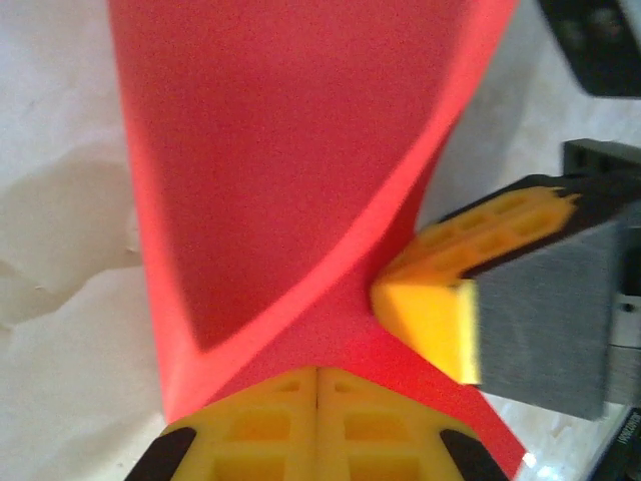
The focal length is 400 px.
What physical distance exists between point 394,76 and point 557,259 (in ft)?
0.247

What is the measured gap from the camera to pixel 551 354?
10.3 centimetres

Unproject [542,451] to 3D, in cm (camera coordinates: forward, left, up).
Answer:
(24.2, -14.2, -12.9)

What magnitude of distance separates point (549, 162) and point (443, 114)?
9.4 centimetres

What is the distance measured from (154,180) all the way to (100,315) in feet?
0.103

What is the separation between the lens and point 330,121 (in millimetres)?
115

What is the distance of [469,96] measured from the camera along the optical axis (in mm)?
155

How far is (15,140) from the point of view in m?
0.073

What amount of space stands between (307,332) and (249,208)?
1.66 inches

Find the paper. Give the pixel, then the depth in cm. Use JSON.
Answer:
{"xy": [280, 150], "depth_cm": 10.7}

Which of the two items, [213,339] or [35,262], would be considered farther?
[213,339]

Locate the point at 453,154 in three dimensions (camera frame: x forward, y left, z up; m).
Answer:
(0.153, -0.054, 0.035)

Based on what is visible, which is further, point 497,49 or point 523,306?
point 497,49

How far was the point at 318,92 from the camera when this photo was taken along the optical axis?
0.112 meters

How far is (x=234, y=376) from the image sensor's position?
106mm

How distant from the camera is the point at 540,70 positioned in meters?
0.187

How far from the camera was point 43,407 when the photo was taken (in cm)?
8.0
